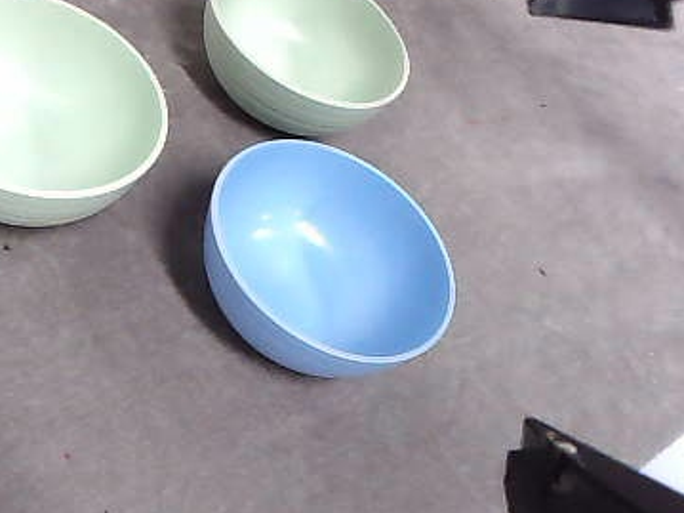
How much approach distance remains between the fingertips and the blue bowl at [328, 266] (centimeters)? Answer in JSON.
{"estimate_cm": 34.9}
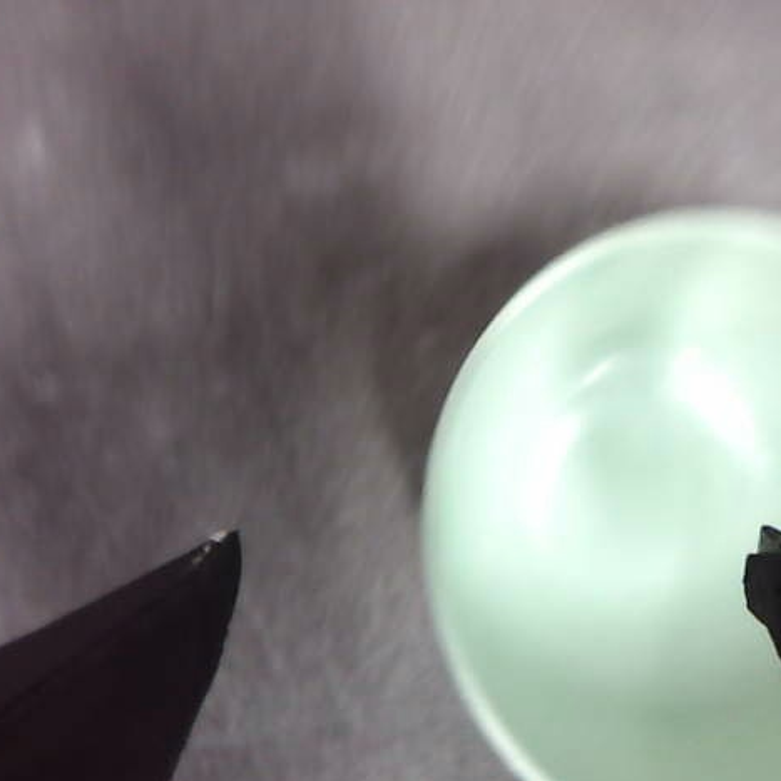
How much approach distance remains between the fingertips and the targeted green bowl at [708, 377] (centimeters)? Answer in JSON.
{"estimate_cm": 8.8}
